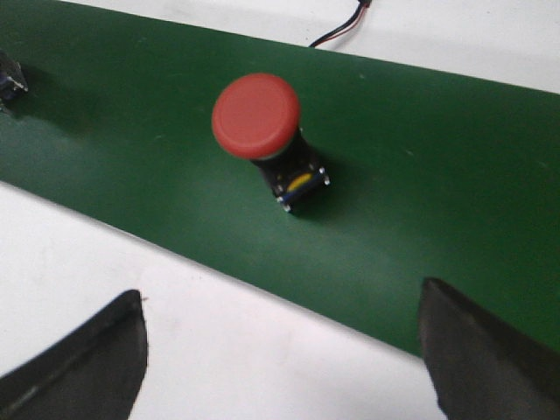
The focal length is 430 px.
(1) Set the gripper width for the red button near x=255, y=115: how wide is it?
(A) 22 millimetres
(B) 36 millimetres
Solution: (B)
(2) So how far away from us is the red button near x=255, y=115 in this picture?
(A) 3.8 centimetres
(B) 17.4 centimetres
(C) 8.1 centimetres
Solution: (B)
